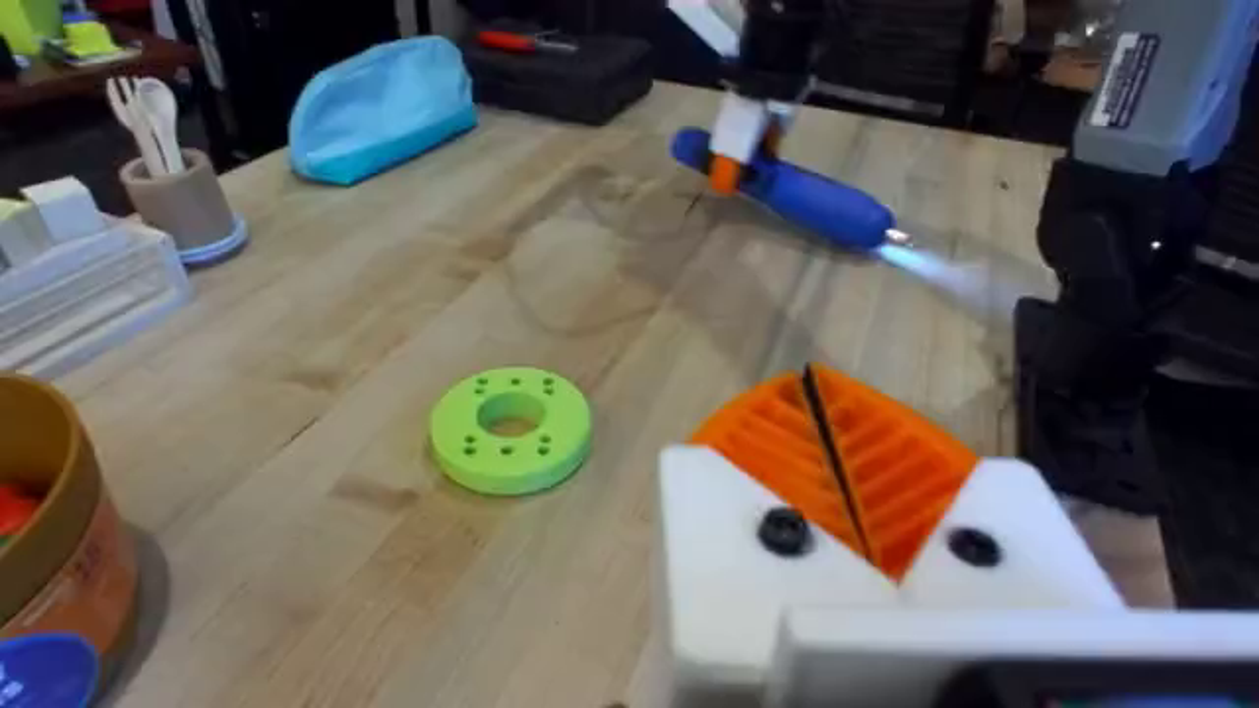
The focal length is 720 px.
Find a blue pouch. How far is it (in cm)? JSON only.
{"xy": [386, 107], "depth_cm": 68.8}
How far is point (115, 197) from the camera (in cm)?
236.3
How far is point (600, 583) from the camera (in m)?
0.34
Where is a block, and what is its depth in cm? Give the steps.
Position in the image: (63, 199)
Edges: (50, 181), (79, 237)
Span in the image = sqrt((79 - 50)**2 + (237 - 181)**2) = 63 px
Physical span ~ 3.9 cm
Depth = focal length * physical span / span in the image = 720 * 3.9 / 63 = 44.6 cm
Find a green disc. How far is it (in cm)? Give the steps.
Position in the image: (508, 425)
Edges: (429, 431), (591, 431)
Span in the image = 591 - 429 = 162 px
Physical span ~ 8.7 cm
Depth = focal length * physical span / span in the image = 720 * 8.7 / 162 = 38.7 cm
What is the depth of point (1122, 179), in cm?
34.7
